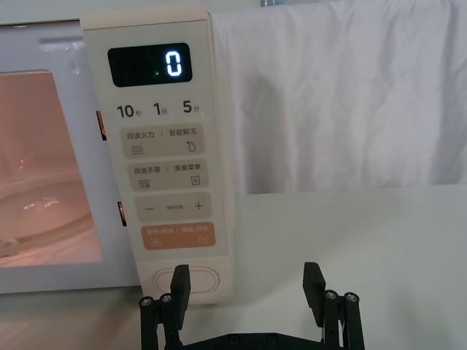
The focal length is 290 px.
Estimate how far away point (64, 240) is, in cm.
32.2
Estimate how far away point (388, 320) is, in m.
0.252
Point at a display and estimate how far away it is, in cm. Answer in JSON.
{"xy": [153, 65], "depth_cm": 18.7}
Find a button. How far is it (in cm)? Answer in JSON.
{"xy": [203, 277], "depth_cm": 25.2}
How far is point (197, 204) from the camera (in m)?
0.225
